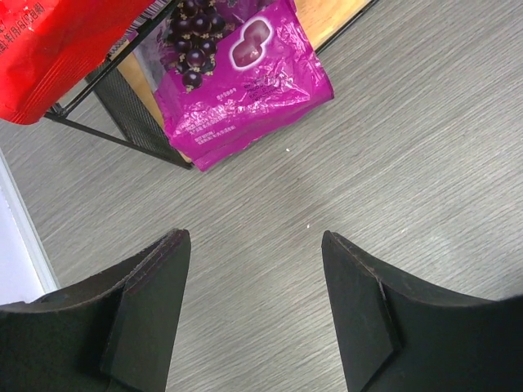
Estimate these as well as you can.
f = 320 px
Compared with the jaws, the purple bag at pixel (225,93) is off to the left.
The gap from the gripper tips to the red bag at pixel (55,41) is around 11 cm.
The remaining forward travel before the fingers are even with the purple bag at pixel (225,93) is 13 cm.
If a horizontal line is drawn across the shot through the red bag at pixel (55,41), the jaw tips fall below it.
